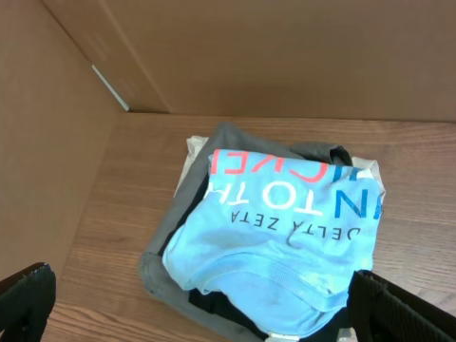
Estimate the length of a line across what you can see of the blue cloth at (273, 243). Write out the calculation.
Actual span ≈ 20.8 cm
Endpoints: (179, 227), (371, 260)
Apparent span = √((371 − 179)² + (260 − 227)²) = 195 px
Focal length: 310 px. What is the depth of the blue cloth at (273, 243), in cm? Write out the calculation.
Distance from the camera = focal length × actual span / apparent span = 310 × 20.8 / 195 = 33.1 cm
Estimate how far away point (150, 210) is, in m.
0.547
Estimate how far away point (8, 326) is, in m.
0.074
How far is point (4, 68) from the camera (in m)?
0.402
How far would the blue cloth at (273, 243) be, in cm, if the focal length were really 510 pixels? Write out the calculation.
Distance from the camera = focal length × actual span / apparent span = 510 × 20.8 / 195 = 54.4 cm
